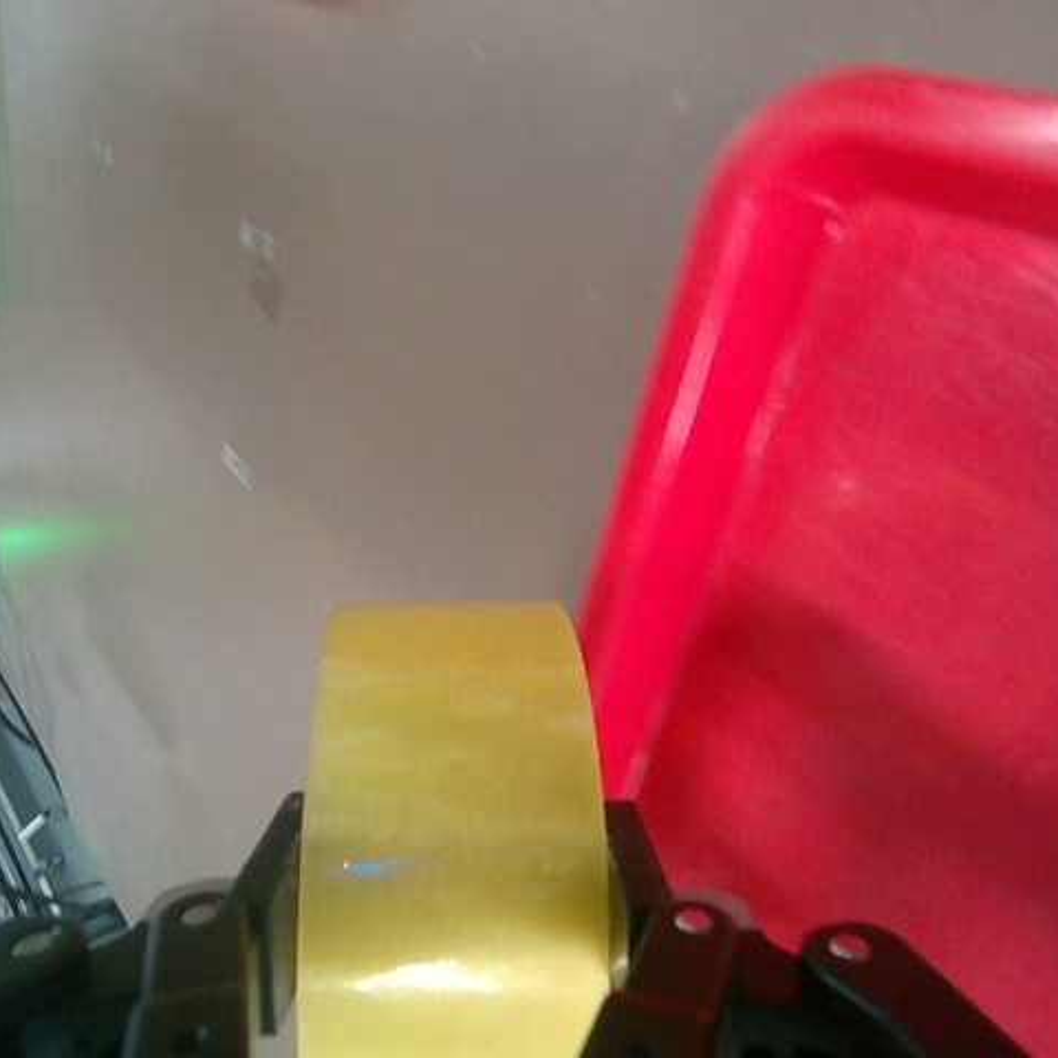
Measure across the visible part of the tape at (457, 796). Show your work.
Real span ≈ 4.5 cm
Opposite edges: (303, 830), (605, 830)
Span in pixels = 605 - 303 = 302 px
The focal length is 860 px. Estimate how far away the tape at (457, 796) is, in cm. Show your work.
Distance = focal length × real span / span in pixels = 860 × 4.5 / 302 = 12.8 cm
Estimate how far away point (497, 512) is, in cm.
33.5
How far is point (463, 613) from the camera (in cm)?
16.5
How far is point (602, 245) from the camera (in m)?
0.273
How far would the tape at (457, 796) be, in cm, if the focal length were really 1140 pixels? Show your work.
Distance = focal length × real span / span in pixels = 1140 × 4.5 / 302 = 17.0 cm
